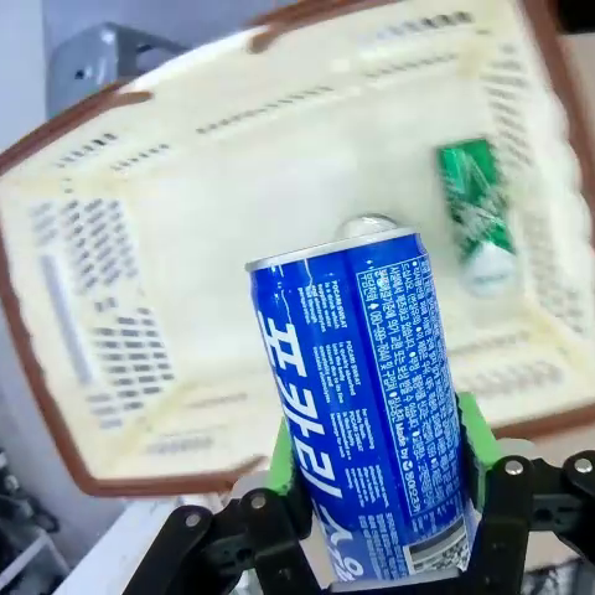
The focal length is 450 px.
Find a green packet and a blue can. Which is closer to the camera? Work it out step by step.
Green packet: pixel (469, 161), depth ~ 34.2 cm
Blue can: pixel (347, 310), depth ~ 10.7 cm
Depths: 10.7 < 34.2
Closer to the camera: blue can
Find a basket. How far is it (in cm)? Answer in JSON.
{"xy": [127, 213], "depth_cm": 41.7}
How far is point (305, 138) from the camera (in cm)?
39.6
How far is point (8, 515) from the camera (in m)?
1.871
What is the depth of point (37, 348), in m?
0.265
